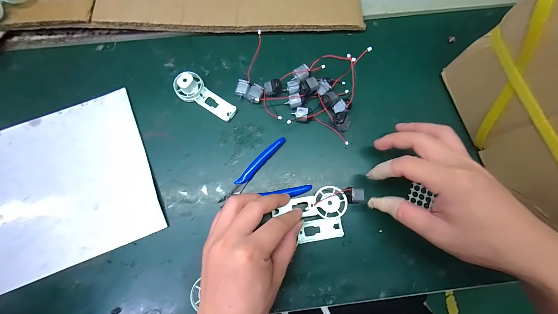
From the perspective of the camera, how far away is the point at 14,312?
0.288 m

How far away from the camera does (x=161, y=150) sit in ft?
1.082

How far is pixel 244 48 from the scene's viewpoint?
364mm

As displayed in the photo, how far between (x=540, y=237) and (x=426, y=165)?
99mm

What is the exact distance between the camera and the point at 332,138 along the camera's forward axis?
0.337 m

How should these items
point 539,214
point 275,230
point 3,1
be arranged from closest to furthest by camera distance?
1. point 275,230
2. point 539,214
3. point 3,1

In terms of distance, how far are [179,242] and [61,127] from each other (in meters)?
0.228

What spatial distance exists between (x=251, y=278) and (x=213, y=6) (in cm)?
37.4

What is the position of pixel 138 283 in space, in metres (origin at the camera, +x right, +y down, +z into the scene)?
(-0.174, 0.156, 0.295)

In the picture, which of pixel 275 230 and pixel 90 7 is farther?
pixel 90 7

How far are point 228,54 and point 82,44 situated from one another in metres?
0.221

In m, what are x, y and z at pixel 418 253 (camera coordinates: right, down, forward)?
(0.179, 0.123, 0.305)

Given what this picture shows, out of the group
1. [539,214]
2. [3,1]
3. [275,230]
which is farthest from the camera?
[3,1]

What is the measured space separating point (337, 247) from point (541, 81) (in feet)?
0.903

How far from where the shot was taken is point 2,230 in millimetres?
303

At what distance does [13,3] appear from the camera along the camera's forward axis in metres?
0.326

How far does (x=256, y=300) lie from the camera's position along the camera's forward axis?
0.711 ft

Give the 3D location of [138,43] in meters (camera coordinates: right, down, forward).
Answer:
(-0.215, -0.173, 0.365)

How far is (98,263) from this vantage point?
0.296 m

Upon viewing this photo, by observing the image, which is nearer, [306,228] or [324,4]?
[306,228]

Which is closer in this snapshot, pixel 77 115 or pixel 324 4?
pixel 77 115

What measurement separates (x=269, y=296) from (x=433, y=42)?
42.9cm

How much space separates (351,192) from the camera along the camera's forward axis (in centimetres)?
30.3
